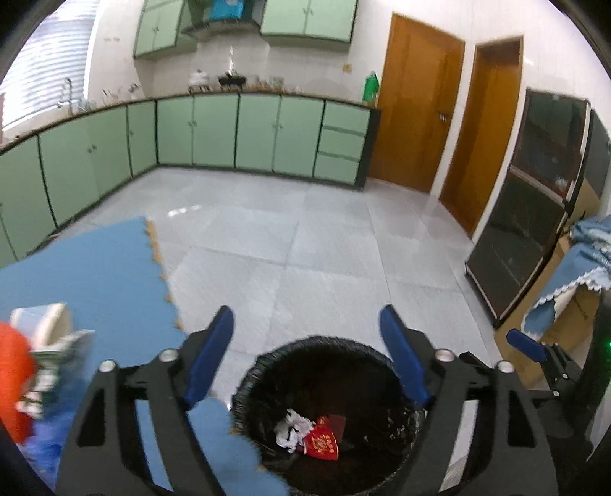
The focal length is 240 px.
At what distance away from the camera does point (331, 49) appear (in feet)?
5.631

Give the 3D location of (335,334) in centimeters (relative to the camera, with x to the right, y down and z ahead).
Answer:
(10.1, 30.7, 82.0)

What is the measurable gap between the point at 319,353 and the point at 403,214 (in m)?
1.670

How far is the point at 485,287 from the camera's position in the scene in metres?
1.029

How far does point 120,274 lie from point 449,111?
298.7 centimetres

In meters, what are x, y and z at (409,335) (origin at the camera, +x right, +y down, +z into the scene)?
(0.047, 0.040, 0.097)

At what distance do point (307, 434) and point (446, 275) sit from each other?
3.847ft

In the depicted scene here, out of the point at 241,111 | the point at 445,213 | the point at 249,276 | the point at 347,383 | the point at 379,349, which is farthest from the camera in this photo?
the point at 445,213

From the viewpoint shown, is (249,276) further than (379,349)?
Yes

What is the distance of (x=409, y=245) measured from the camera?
1.420 metres

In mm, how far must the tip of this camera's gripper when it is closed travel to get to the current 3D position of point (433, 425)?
92

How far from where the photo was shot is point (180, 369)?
0.235ft

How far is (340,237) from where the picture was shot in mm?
1381

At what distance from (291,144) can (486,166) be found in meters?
1.940

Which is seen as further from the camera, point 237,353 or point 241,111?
point 241,111

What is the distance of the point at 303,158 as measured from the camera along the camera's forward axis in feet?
6.384

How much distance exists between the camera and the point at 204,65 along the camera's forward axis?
185.1 centimetres

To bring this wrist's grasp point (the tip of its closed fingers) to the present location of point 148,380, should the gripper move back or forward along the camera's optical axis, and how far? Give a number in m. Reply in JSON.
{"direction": "back", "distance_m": 0.069}

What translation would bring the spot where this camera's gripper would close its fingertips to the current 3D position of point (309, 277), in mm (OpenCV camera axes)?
(3, 90, 924)

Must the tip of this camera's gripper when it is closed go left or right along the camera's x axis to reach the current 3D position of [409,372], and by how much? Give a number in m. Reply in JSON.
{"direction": "right", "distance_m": 0.045}

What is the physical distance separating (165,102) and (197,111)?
0.430 meters

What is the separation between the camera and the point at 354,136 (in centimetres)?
179.1

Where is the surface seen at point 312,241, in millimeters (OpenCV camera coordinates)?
(25, -48, 1297)

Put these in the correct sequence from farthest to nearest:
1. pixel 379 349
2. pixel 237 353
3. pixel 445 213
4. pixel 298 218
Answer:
pixel 445 213 > pixel 298 218 > pixel 379 349 > pixel 237 353

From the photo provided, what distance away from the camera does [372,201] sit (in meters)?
1.952

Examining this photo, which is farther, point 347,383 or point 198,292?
point 198,292

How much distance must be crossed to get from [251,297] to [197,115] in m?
1.854
